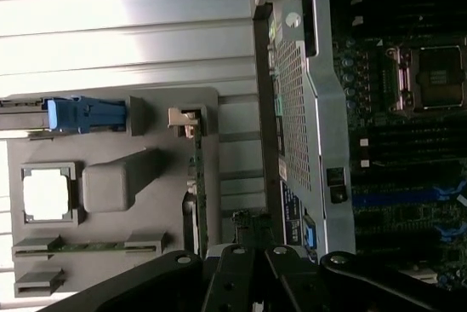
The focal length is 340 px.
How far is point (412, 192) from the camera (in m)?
0.33
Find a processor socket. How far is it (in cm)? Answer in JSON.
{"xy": [437, 72], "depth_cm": 32.9}
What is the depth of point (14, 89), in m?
0.35
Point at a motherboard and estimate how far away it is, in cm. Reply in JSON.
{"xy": [420, 56], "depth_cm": 32.8}
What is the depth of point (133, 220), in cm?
34.5
